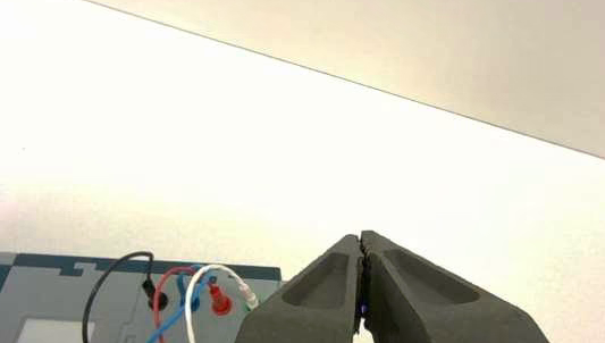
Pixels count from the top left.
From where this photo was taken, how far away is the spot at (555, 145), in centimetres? Around 50.8 centimetres.
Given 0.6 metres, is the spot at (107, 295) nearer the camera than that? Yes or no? yes
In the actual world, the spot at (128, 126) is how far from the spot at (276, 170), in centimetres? Close to 17.4 centimetres.
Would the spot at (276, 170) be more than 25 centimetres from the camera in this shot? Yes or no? yes
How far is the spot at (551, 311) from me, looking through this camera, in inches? 15.9 inches from the camera.
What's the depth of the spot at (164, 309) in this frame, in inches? About 13.5 inches.
